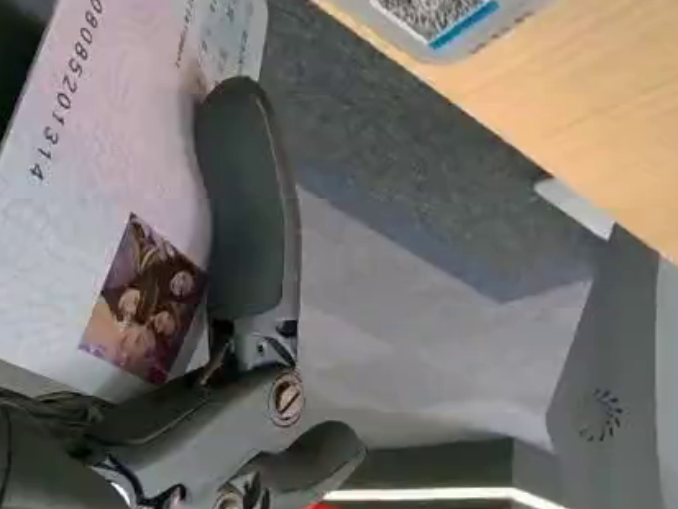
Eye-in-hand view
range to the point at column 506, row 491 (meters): 3.2
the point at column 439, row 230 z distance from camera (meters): 1.8
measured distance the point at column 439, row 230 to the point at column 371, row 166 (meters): 0.3
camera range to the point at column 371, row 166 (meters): 1.6
